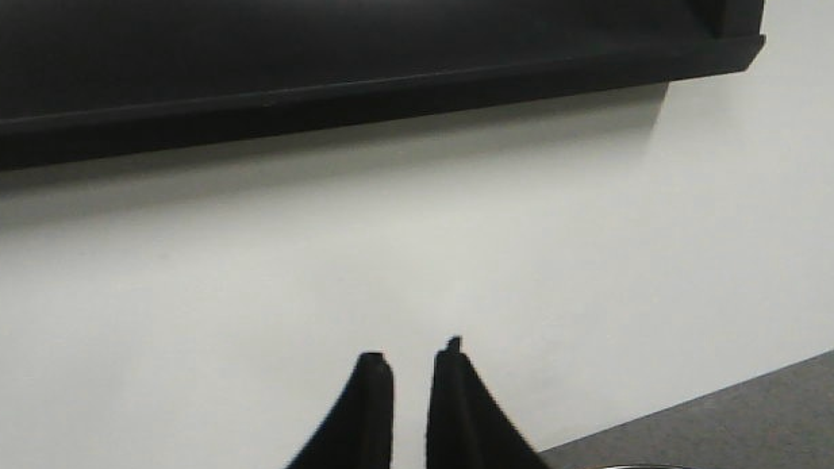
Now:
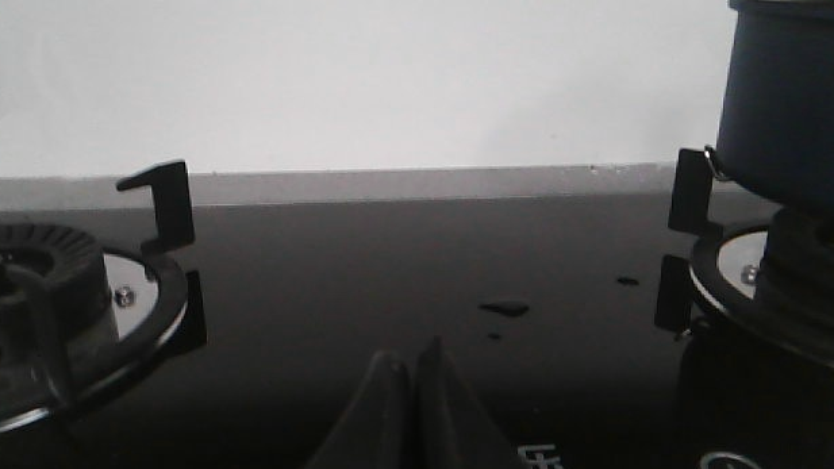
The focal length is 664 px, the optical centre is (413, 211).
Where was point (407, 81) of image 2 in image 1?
out of view
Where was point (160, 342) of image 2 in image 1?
out of view
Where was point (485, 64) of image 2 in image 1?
[213, 453]
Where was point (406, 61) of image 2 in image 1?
out of view
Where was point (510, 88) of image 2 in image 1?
[249, 468]
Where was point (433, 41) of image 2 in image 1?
[137, 448]
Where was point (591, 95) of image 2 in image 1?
hidden
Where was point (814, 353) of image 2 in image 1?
out of view
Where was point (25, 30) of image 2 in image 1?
out of view
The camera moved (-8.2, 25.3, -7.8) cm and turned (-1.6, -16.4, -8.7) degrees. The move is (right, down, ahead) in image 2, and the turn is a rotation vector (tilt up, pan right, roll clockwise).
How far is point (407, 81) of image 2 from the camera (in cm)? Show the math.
In image 1: out of view, so can't triangulate
Estimated depth ~ 54.5 cm
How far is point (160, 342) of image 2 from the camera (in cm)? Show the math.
In image 1: out of view, so can't triangulate
Estimated depth ~ 30.3 cm
